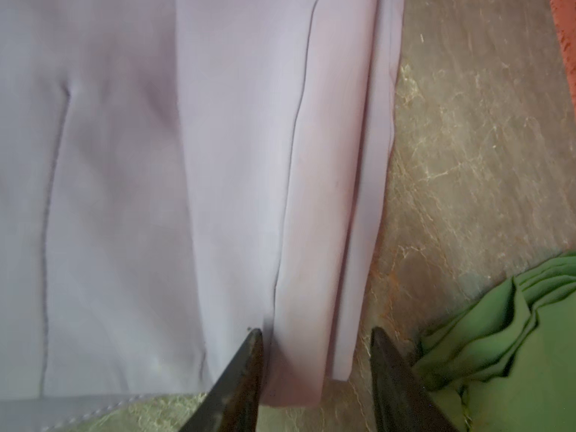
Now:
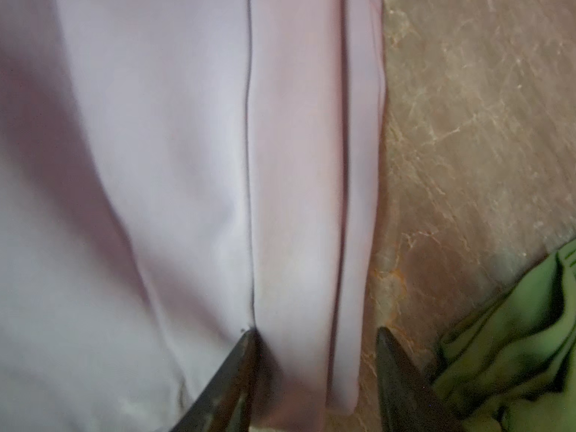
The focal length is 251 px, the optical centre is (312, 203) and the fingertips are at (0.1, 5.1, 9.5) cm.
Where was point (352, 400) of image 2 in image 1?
[348, 368]
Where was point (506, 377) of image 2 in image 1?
[469, 366]
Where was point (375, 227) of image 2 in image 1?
[378, 238]
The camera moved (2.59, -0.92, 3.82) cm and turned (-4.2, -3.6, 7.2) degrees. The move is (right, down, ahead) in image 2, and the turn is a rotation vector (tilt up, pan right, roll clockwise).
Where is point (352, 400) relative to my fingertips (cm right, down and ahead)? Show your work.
Match in image 1: (348, 368)
Lens distortion: small
Without the rotation = (348, 368) rotated by (4.2, 3.6, -7.2) degrees = (381, 338)
Shift in y = 338 − 400 = -62 px
Pixels from centre = 338 − 203 = 135 px
Depth = (focal length × move down − pixels from centre × move ahead) / shift = (251 × (-0.92) − 135 × 3.82) / (-62) = (-230.92 − 515.7) / (-62) = -746.62 / (-62) = 12.0 cm
Right of the camera ≈ 1.9 cm
Down from the camera ≈ 8.8 cm
Offset = (right, down, depth) − fingertips = (1.9, 8.8, 12.0) − (0.1, 5.1, 9.5) = (1.8, 3.7, 2.5) cm
Between the fingers? no
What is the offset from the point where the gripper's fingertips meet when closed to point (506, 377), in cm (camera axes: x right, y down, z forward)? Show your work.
Match in image 1: (469, 366)
Lens distortion: small
Without the rotation = (469, 366) rotated by (4.2, 3.6, -7.2) degrees = (503, 326)
Shift in y = 326 − 377 = -51 px
Pixels from centre = 326 − 203 = 123 px
Depth = (focal length × move down − pixels from centre × move ahead) / shift = (251 × (-0.92) − 123 × 3.82) / (-51) = (-230.92 − 469.86) / (-51) = -700.78 / (-51) = 13.7 cm
Right of the camera ≈ 10.6 cm
Down from the camera ≈ 8.9 cm
Offset = (right, down, depth) − fingertips = (10.6, 8.9, 13.7) − (0.1, 5.1, 9.5) = (10.5, 3.8, 4.2) cm
Between the fingers? no
